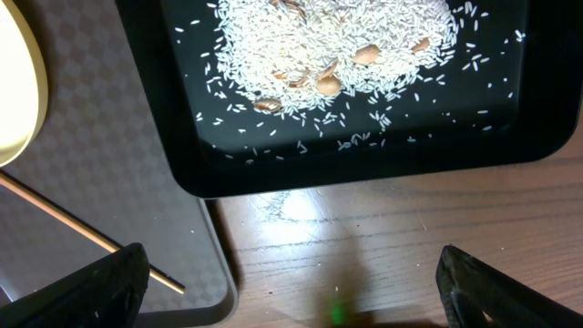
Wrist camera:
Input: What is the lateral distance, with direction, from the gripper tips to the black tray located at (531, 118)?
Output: 17.2 centimetres right
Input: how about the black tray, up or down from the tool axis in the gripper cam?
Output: up
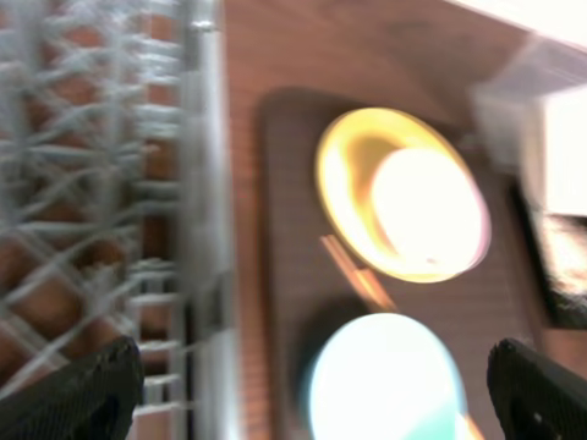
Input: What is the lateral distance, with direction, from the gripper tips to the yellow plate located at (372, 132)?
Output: 6.2 centimetres right
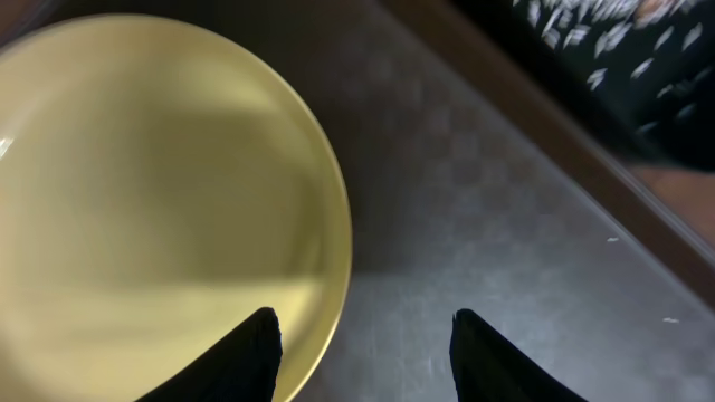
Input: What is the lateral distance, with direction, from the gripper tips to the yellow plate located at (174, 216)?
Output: 8.5 centimetres left
